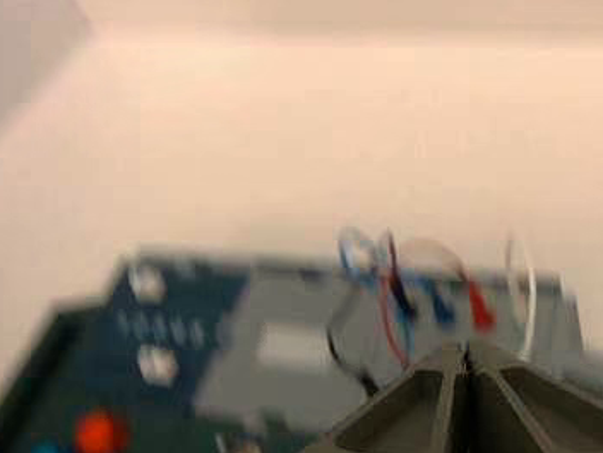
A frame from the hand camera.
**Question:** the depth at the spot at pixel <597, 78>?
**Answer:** 604 millimeters

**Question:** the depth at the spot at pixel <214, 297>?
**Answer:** 487 millimeters

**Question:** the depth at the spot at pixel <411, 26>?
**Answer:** 726 millimeters

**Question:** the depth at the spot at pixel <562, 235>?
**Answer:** 516 millimeters

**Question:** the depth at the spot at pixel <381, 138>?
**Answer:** 660 millimeters

